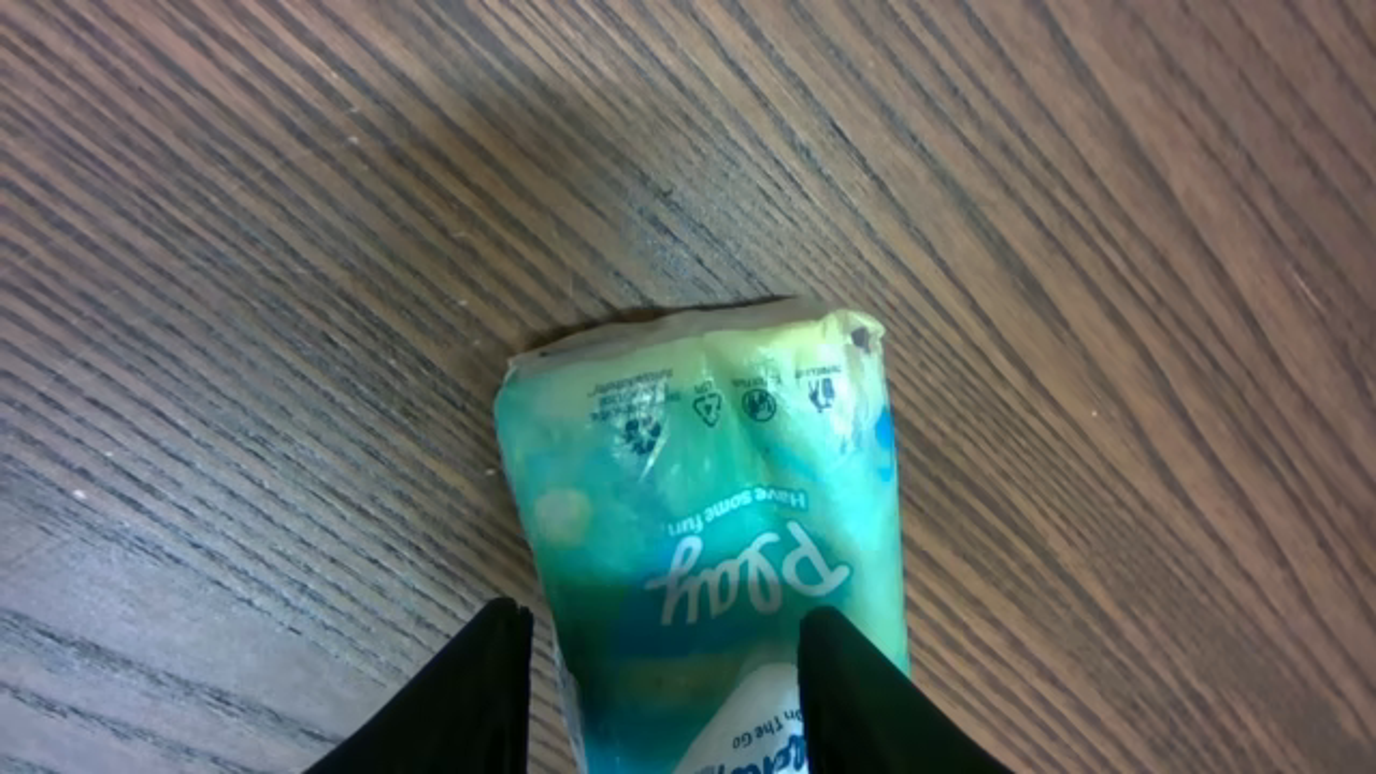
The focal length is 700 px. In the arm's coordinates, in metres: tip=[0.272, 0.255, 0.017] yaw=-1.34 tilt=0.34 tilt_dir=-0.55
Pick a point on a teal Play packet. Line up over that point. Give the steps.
Teal Play packet: at (699, 517)
Spot straight below the gripper: (680, 639)
Gap right in the picture ≈ 0.002 m
Gap up in the picture ≈ 0.018 m
Picture right, in the arm's axes = (cos(yaw), sin(yaw)) = (cos(-1.34), sin(-1.34)) = (0.229, -0.973)
Picture up, in the arm's axes = (-sin(yaw), cos(yaw)) = (0.973, 0.229)
Move = gap right × picture right + gap up × picture up = 0.002 × (0.229, -0.973) + 0.018 × (0.973, 0.229) = (0.018, 0.002) m
Goal = tip + move = (0.272, 0.255) + (0.018, 0.002) = (0.290, 0.257) m
Length of the move = √(0.018² + 0.002²) = 0.018 m
Lined up already (within 0.02 m)? 0.018 < 0.02, so yes
